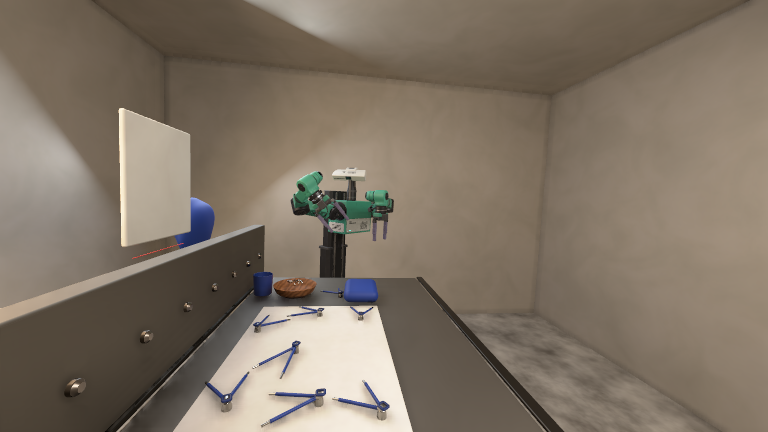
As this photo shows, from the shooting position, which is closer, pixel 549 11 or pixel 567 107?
pixel 549 11

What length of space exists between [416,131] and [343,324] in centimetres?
226.0

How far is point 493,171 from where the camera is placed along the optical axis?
301.0cm

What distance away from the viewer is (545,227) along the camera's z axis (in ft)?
10.038

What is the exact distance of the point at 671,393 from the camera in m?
1.848

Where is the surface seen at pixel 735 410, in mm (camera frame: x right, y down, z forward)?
(1926, 1066, 1548)

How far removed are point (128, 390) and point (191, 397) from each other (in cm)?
12.3

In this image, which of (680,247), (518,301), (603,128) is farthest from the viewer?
(518,301)

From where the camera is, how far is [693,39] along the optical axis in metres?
1.797

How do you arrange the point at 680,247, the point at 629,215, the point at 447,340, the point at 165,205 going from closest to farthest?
the point at 447,340 → the point at 165,205 → the point at 680,247 → the point at 629,215

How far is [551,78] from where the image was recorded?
262.3 cm

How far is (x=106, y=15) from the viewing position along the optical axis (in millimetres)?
1912

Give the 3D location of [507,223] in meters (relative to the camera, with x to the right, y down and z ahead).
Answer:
(1.345, 0.082, 3.077)

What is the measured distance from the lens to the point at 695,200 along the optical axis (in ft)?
5.765

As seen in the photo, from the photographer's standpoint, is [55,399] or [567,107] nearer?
[55,399]

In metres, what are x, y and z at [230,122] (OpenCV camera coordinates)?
(-1.427, -0.869, 2.627)

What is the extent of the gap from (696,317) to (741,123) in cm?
114.8

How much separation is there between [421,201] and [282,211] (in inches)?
54.82

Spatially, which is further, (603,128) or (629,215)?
(603,128)

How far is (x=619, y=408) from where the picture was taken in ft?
5.723

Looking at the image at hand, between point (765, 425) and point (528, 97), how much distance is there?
2.831 m

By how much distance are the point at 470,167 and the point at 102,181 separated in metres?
3.029

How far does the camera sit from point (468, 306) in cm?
308.8
